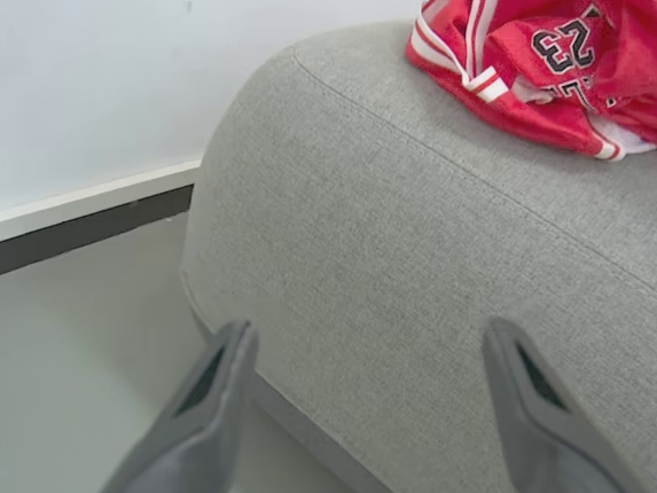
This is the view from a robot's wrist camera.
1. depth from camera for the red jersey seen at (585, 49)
0.313 m
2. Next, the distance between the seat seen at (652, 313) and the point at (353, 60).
0.233 m
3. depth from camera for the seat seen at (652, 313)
0.268 m
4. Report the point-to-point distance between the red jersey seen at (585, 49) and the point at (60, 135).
0.458 m
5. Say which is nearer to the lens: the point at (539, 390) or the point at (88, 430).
the point at (539, 390)
